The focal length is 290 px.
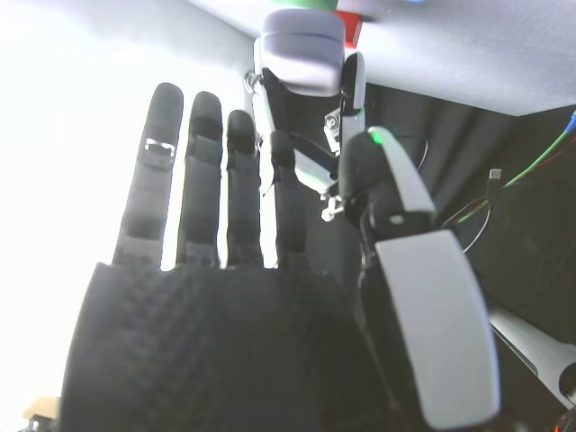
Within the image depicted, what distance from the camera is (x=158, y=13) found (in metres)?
0.434

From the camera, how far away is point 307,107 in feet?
2.627

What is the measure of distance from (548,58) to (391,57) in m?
0.240

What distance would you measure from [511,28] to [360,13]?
16.0 centimetres

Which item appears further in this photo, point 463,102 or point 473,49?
point 463,102

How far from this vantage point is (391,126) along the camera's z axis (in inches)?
33.04

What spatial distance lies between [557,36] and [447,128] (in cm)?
60.5

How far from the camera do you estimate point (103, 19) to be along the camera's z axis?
385mm

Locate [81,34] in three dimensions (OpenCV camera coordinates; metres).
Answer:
(-0.288, -0.274, 0.373)

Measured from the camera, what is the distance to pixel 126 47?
1.382 feet

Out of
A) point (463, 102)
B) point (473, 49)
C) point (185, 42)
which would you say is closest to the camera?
point (473, 49)

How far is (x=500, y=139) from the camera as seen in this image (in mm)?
782

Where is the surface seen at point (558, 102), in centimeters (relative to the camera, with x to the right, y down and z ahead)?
(49.8, -24.1, 49.6)

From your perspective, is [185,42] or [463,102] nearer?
[185,42]

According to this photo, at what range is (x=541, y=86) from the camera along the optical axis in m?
0.431

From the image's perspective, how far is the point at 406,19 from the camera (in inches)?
12.23

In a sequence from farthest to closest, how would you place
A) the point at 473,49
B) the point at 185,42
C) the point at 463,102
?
the point at 463,102, the point at 185,42, the point at 473,49

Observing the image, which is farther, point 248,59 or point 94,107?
point 248,59

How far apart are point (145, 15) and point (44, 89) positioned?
18.7 centimetres

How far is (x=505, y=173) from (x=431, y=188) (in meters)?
0.205

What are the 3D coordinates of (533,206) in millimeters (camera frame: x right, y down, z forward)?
(706, -74, 797)

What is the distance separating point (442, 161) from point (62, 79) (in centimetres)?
89.5

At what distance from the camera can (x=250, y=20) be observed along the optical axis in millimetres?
466
